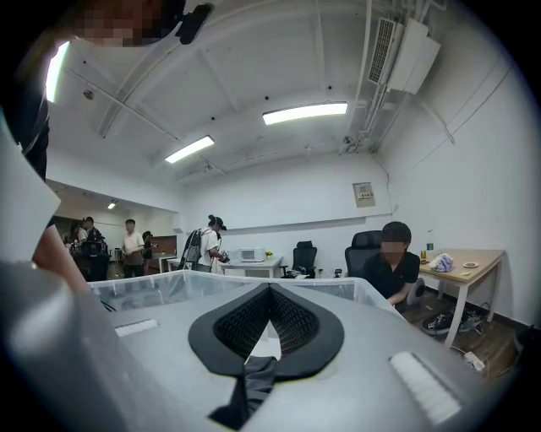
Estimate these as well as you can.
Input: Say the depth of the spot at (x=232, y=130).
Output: Approx. 223.3 cm.
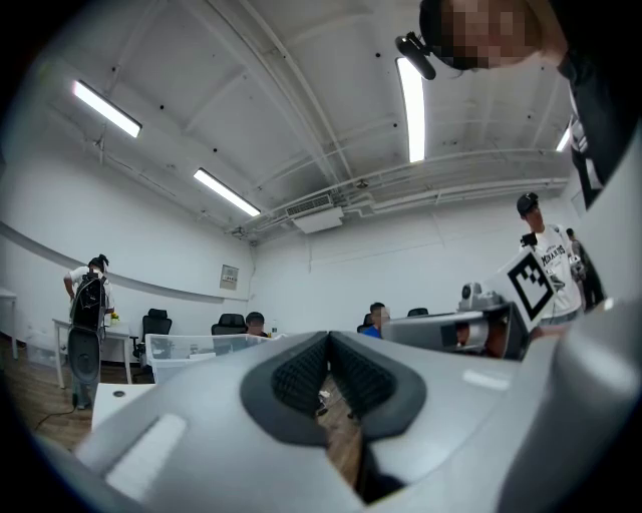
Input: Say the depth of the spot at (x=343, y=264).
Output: Approx. 286.2 cm.
